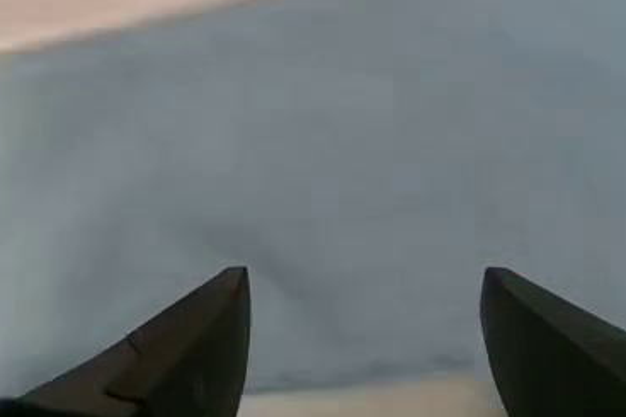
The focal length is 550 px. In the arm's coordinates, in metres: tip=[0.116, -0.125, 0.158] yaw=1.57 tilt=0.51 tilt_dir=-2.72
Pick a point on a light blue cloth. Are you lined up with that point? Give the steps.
Light blue cloth: at (512, 101)
Going straight down, the gripper lands at: (413, 274)
Gap right in the image ≈ 0.047 m
Gap up in the image ≈ 0.080 m
Image right, in the arm's axes = (cos(yaw), sin(yaw)) = (cos(1.57), sin(1.57)) = (0.001, 1.000)
Image up, in the arm's axes = (-sin(yaw), cos(yaw)) = (-1.000, 0.001)
Move = gap right * image right + gap up * image up = 0.047 * (0.001, 1.000) + 0.080 * (-1.000, 0.001) = (-0.080, 0.047) m
New position = tip + move = (0.116, -0.125) + (-0.080, 0.047) = (0.036, -0.078) m
Length of the move = sqrt((-0.080)^2 + 0.047^2) = 0.093 m
Lined up (within 0.02 m)? 0.093 >= 0.02, so no
